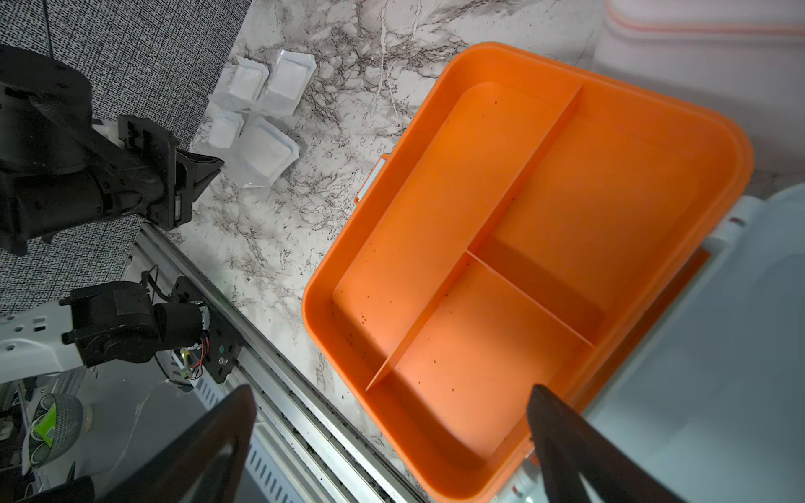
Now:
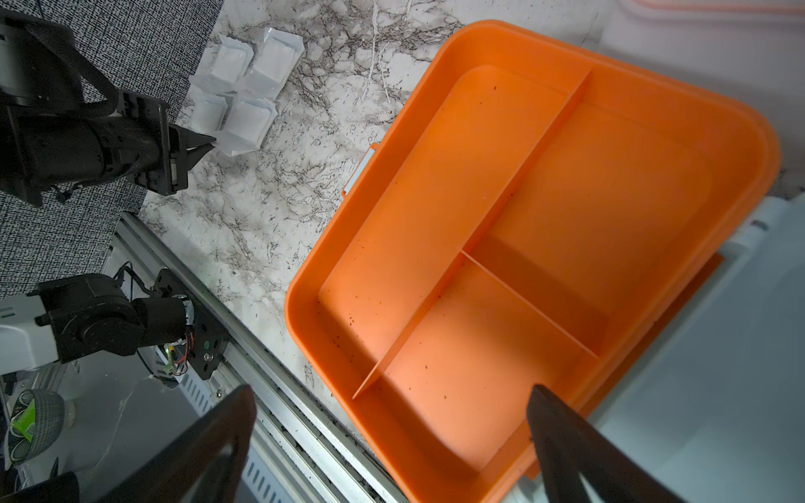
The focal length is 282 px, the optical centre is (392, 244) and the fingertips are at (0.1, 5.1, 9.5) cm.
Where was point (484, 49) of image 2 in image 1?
[485, 68]
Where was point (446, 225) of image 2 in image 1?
[452, 228]
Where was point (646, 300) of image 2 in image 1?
[637, 293]
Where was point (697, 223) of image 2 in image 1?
[683, 221]
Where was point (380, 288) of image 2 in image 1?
[390, 288]
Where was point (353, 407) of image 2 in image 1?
[366, 399]
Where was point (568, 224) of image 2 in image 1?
[566, 224]
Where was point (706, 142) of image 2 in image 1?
[689, 148]
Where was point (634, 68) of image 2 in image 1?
[620, 83]
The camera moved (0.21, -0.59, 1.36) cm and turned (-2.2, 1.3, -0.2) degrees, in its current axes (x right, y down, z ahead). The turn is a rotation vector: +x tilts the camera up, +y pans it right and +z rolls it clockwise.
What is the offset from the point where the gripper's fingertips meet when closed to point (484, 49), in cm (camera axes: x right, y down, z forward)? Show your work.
Same point in image 1: (485, 68)
Lens distortion: small
Corrected for the turn = (485, 68) rotated by (2.2, -1.3, 0.2) degrees = (481, 54)
Shift in y = 54 - 49 = 5 px, too small to triangulate
Depth ≈ 17.6 cm
Right of the camera ≈ 5.8 cm
Down from the camera ≈ -11.4 cm
From the fingertips = (right, down, depth) - fingertips = (5.8, -11.4, 17.6) - (0.1, 5.1, 9.5) = (5.7, -16.5, 8.1) cm
If I closed now, would that point be between the fingertips? no
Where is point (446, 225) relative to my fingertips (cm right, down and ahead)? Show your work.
Same point in image 1: (452, 228)
Lens distortion: small
Corrected for the turn = (452, 228) rotated by (2.2, -1.3, 0.2) degrees = (446, 217)
Shift in y = 217 - 225 = -8 px, too small to triangulate
Depth ≈ 18.0 cm
Right of the camera = (x - centre x) × depth / focal length = (446 - 392) × 18.0 / 282 = 3.4 cm
Down from the camera = (y - centre y) × depth / focal length = (225 - 244) × 18.0 / 282 = -1.2 cm
From the fingertips = (right, down, depth) - fingertips = (3.4, -1.2, 18.0) - (0.1, 5.1, 9.5) = (3.3, -6.3, 8.5) cm
If I closed now, would that point be between the fingertips? no
